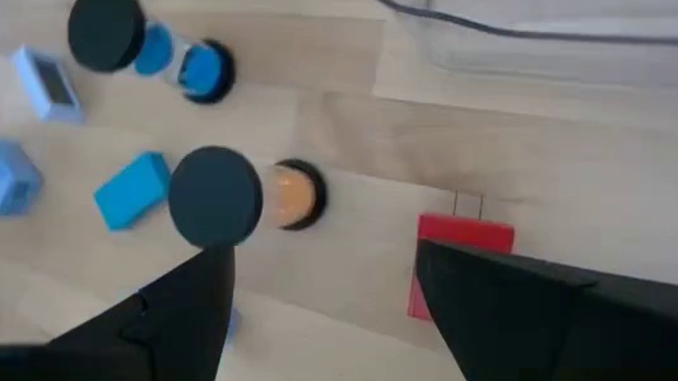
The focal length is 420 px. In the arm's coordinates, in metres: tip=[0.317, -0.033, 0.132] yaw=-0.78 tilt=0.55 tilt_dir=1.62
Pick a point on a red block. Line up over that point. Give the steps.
Red block: pixel (467, 231)
Where the gripper would land: (414, 219)
Error right in the image ≈ 0.029 m
Error up in the image ≈ -0.004 m
Image right, in the arm's axes = (cos(yaw), sin(yaw)) = (cos(-0.78), sin(-0.78)) = (0.711, -0.703)
Image up, in the arm's axes = (-sin(yaw), cos(yaw)) = (0.703, 0.711)
Move = error right × image right + error up × image up = 0.029 × (0.711, -0.703) + (-0.004) × (0.703, 0.711) = (0.018, -0.023) m
New position = tip + move = (0.317, -0.033) + (0.018, -0.023) = (0.335, -0.056) m
Distance to move = √(0.018² + (-0.023)²) = 0.029 m
Lined up before moving (within 0.02 m)? 0.029 ≥ 0.02, so no
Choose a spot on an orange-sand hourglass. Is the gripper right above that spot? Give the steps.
Orange-sand hourglass: pixel (227, 195)
Where the gripper would land: (414, 219)
Error right in the image ≈ -0.064 m
Error up in the image ≈ 0.016 m
Image right, in the arm's axes = (cos(yaw), sin(yaw)) = (cos(-0.78), sin(-0.78)) = (0.711, -0.703)
Image up, in the arm's axes = (-sin(yaw), cos(yaw)) = (0.703, 0.711)
Move = error right × image right + error up × image up = -0.064 × (0.711, -0.703) + 0.016 × (0.703, 0.711) = (-0.034, 0.056) m
New position = tip + move = (0.317, -0.033) + (-0.034, 0.056) = (0.283, 0.023) m
Distance to move = √((-0.034)² + 0.056²) = 0.066 m
Lined up (within 0.02 m)? 0.066 ≥ 0.02, so no
